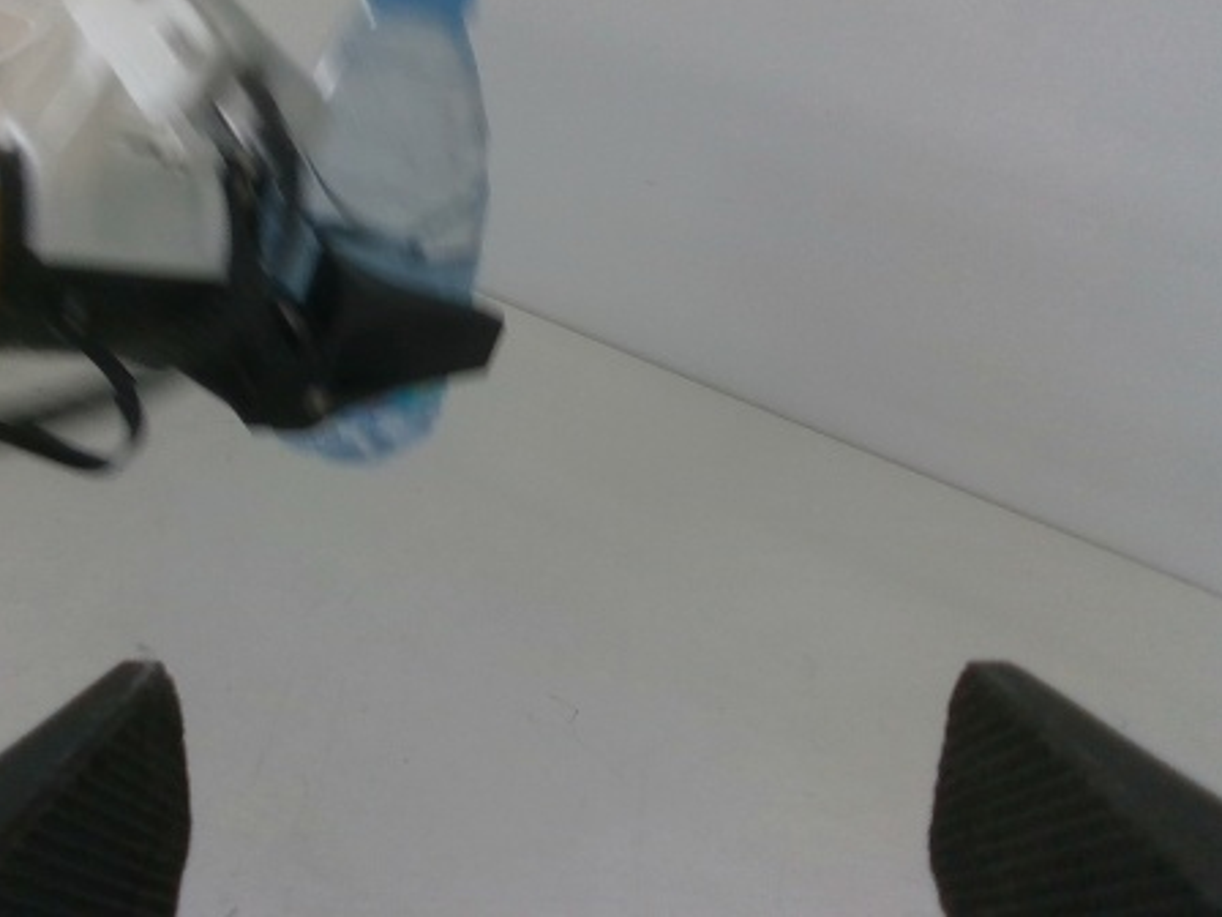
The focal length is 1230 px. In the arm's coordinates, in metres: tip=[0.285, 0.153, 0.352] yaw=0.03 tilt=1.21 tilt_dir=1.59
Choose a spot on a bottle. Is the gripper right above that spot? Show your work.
Bottle: pixel (396, 184)
Spot straight below the gripper: below the picture
Offset right in the picture ≈ -0.037 m
Offset up in the picture ≈ 0.302 m
Picture right, in the arm's axes = (cos(yaw), sin(yaw)) = (cos(0.03), sin(0.03)) = (1.000, 0.030)
Picture up, in the arm's axes = (-sin(yaw), cos(yaw)) = (-0.030, 1.000)
Move = offset right × picture right + offset up × picture up = -0.037 × (1.000, 0.030) + 0.302 × (-0.030, 1.000) = (-0.046, 0.301) m
New position = tip + move = (0.285, 0.153) + (-0.046, 0.301) = (0.239, 0.454) m
Length of the move = √((-0.046)² + 0.301²) = 0.304 m
Lined up (within 0.02 m)? 0.304 ≥ 0.02, so no
